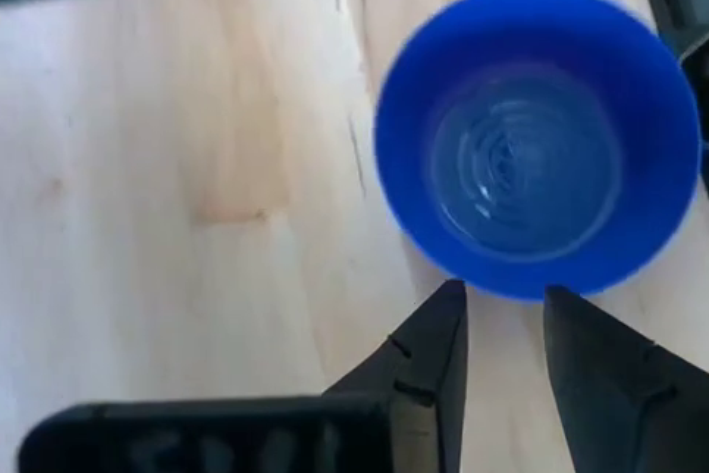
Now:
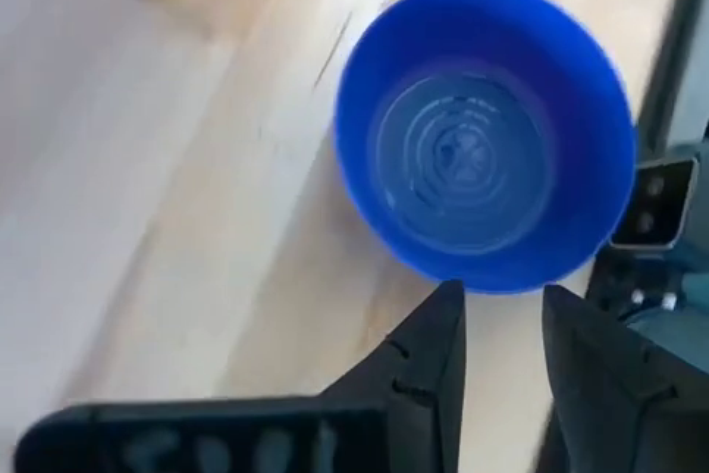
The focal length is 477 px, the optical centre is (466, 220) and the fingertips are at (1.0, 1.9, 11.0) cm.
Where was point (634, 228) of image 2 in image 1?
out of view
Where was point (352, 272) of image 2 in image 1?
[492, 324]
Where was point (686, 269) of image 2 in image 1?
out of view
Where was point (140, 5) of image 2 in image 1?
[203, 232]
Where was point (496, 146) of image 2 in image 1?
[548, 136]
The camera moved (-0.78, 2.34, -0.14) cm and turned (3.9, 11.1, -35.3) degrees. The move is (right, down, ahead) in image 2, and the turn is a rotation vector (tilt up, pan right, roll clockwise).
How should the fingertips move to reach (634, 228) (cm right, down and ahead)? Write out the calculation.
Match in image 1: out of view, so can't triangulate
Depth by eye ≈ 21.2 cm
Right of the camera = (x − centre x) × depth ÷ focal length = (634 − 466) × 21.2 ÷ 477 = 7.5 cm
Down from the camera = (y − centre y) × depth ÷ focal length = (228 − 220) × 21.2 ÷ 477 = 0.4 cm
From the fingertips = (right, down, depth) − fingertips = (7.5, 0.4, 21.2) − (1.0, 1.9, 11.0) = (6.5, -1.5, 10.2) cm
Is that point where the fingertips would close? no
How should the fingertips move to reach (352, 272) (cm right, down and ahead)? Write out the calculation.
Match in image 1: (492, 324)
Lens distortion: small
Corrected for the turn = (492, 324) rotated by (-3.9, -11.1, 35.3) degrees = (327, 327)
Disparity in y = 327 − 272 = 55 px
Pixels from centre = 327 − 220 = 107 px
Depth = (focal length × move down − pixels from centre × move ahead) ÷ disparity = (477 × 2.34 − 107 × (-0.14)) ÷ 55 = (1116.18 − (-14.98)) ÷ 55 = 1131.16 ÷ 55 = 20.6 cm
Right of the camera = (x − centre x) × depth ÷ focal length = (352 − 466) × 20.6 ÷ 477 = -4.9 cm
Down from the camera = (y − centre y) × depth ÷ focal length = (272 − 220) × 20.6 ÷ 477 = 2.2 cm
From the fingertips = (right, down, depth) − fingertips = (-4.9, 2.2, 20.6) − (1.0, 1.9, 11.0) = (-5.9, 0.3, 9.6) cm
Is that point where the fingertips would close? no
